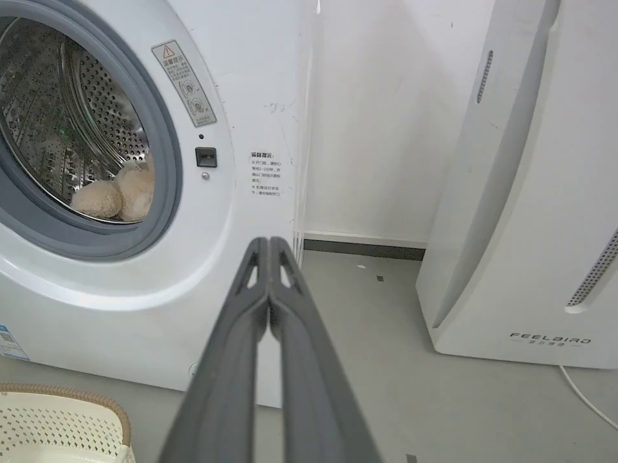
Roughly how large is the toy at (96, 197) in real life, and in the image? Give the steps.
Physical size ~ 7.9 cm
Endpoints: (74, 193), (121, 202)
Size in pixels = sqrt((121 - 74)**2 + (202 - 193)**2) = 48 px
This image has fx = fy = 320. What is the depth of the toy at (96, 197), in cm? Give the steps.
Distance from the camera = focal length * physical size / size in pixels = 320 * 7.9 / 48 = 52.7 cm
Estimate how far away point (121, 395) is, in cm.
61.0
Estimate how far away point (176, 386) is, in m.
0.591
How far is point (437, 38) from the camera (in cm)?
64.9
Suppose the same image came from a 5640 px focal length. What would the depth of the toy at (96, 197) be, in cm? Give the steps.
Distance from the camera = focal length * physical size / size in pixels = 5640 * 7.9 / 48 = 928.2 cm
